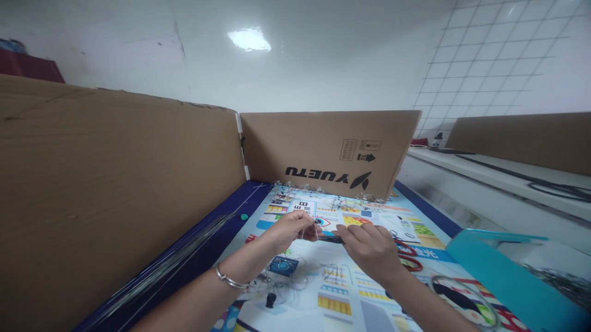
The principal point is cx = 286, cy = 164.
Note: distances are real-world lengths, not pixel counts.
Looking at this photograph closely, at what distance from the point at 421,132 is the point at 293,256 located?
1.306 meters

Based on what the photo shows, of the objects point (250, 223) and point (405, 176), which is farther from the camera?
point (405, 176)

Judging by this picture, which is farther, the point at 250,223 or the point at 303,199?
the point at 303,199

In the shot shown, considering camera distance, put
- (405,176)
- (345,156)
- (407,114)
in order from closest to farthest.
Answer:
1. (407,114)
2. (345,156)
3. (405,176)

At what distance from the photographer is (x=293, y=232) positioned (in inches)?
10.46

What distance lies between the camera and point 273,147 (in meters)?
0.659

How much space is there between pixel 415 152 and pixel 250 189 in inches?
38.93

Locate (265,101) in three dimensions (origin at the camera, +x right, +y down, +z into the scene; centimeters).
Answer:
(-16.2, -63.2, 110.6)

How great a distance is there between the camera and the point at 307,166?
2.135ft

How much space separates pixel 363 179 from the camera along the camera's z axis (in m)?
0.585

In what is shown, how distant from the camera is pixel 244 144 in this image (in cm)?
73.3

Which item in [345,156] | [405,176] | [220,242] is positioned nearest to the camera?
[220,242]

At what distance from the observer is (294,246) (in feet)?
1.235

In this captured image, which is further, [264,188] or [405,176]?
[405,176]

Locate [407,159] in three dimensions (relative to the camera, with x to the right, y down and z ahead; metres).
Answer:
(0.794, -0.040, 0.957)

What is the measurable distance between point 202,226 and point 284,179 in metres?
0.401

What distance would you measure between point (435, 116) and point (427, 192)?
0.700 m

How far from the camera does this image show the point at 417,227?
1.526 feet

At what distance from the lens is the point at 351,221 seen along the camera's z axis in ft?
1.588

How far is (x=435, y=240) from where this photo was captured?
413mm

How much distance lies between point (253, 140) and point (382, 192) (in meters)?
0.621

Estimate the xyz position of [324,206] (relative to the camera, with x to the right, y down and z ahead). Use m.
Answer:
(0.147, 0.215, 0.560)

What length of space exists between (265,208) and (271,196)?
77 mm
